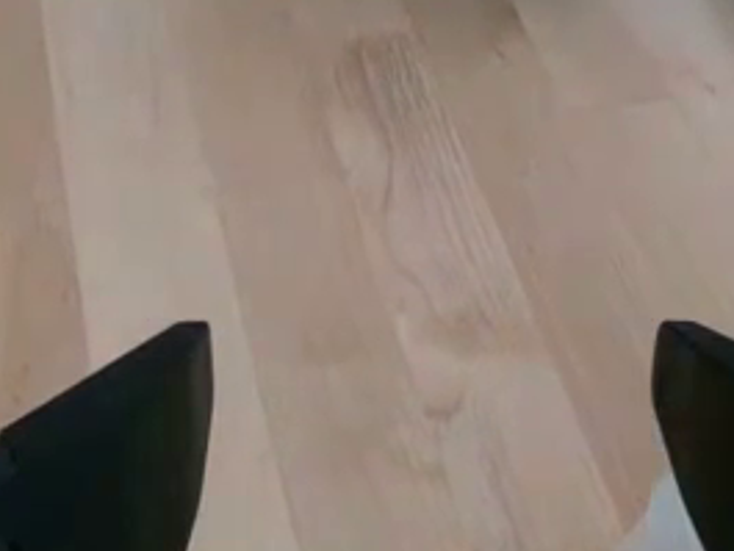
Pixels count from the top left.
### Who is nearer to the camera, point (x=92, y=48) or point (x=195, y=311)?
point (x=195, y=311)

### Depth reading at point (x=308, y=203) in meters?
~0.303 meters

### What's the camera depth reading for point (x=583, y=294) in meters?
~0.303 meters

